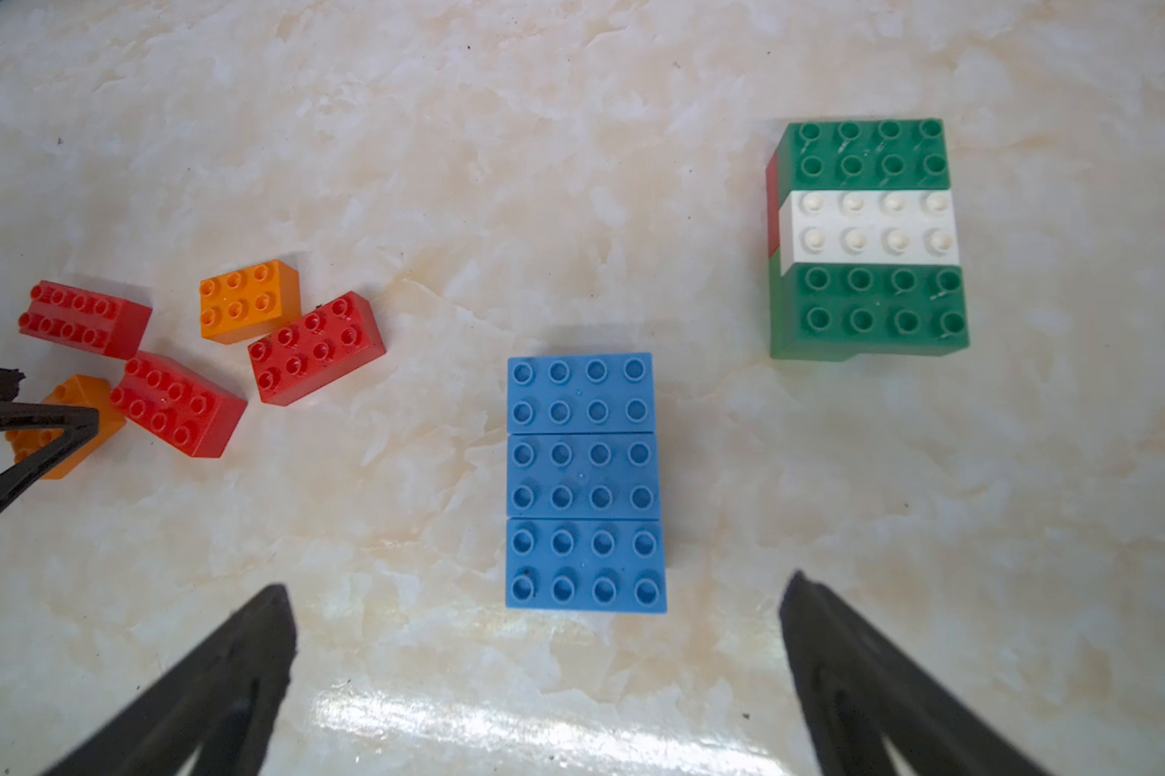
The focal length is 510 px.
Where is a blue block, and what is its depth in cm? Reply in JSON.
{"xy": [587, 477], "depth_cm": 21.3}
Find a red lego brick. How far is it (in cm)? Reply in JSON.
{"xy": [324, 344], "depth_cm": 26.6}
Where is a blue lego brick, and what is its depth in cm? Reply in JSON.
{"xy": [572, 395], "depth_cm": 22.2}
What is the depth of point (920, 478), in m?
0.229
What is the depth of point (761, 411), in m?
0.246
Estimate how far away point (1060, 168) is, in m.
0.252
